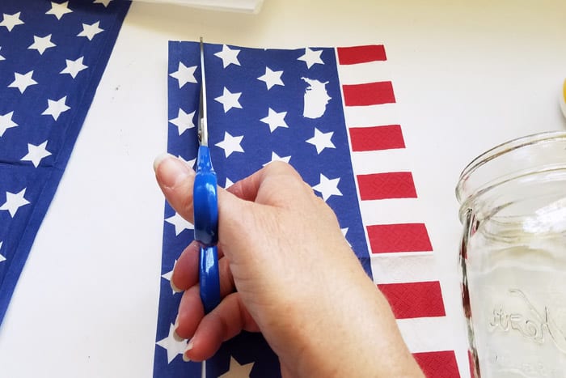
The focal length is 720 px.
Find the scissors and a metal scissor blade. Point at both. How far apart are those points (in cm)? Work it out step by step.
Scissors: pixel (207, 212), depth: about 40.7 cm
Metal scissor blade: pixel (203, 102), depth: about 53.7 cm
Difference in the image plane: about 7.9 cm
Depth difference = 53.7 - 40.7 = 13.0 cm
Total distance = sqrt(difference in the image plane^2 + depth difference^2) = sqrt(7.9^2 + 13.0^2) = 15.2 cm
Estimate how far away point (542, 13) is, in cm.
65.9
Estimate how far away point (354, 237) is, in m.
0.523
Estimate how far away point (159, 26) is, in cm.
63.1
